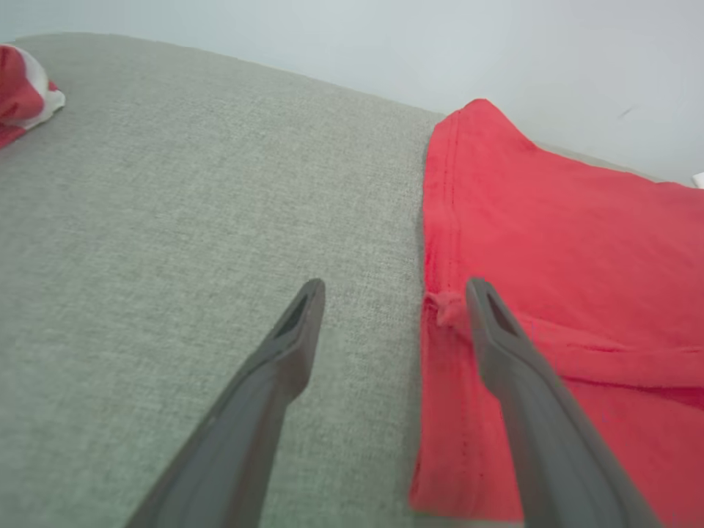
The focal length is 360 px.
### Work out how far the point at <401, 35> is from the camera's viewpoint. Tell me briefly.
Close to 39.5 centimetres.

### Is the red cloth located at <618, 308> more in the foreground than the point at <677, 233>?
yes

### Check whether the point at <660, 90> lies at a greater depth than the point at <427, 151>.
yes

